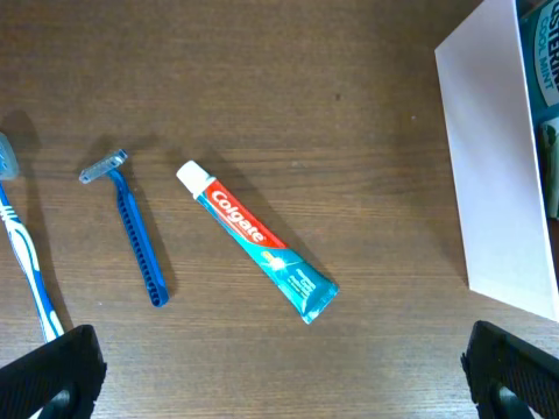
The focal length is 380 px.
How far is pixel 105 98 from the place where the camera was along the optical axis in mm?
285

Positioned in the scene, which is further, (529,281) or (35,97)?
(35,97)

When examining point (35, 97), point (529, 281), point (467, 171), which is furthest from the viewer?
point (35, 97)

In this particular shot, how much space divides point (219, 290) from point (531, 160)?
0.217 m

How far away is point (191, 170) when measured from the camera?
0.266 metres

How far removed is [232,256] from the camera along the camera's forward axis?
0.284m

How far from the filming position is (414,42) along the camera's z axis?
11.42 inches

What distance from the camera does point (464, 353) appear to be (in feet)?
0.930

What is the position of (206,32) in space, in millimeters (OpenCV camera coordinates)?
(-55, -135, 287)

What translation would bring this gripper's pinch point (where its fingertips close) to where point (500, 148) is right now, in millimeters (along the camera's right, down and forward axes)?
(130, -70, 126)

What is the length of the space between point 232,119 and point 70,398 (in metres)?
0.231

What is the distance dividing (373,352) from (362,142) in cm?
16.0

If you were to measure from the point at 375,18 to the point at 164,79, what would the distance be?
0.168 m

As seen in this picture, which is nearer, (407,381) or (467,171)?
(467,171)

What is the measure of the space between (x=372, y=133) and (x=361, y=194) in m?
0.048

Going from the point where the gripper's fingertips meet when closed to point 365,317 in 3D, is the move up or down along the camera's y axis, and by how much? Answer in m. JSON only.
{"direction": "down", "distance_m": 0.048}

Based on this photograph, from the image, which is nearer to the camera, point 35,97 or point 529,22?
point 529,22

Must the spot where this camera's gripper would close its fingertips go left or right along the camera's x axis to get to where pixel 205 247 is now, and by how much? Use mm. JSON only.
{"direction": "left", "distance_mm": 56}

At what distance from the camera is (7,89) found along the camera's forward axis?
0.930 ft

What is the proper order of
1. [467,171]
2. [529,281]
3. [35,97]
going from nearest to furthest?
[529,281] → [467,171] → [35,97]

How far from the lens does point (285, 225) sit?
28.5 centimetres

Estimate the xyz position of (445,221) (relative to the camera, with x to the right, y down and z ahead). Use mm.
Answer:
(128, 9, 288)

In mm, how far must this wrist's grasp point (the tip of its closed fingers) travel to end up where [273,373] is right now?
208

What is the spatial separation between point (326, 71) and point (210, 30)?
9.4 centimetres

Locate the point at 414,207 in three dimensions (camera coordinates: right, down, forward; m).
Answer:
(0.103, -0.001, 0.287)

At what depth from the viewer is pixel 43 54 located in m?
0.285

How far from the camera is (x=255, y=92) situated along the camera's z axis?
28.7 cm
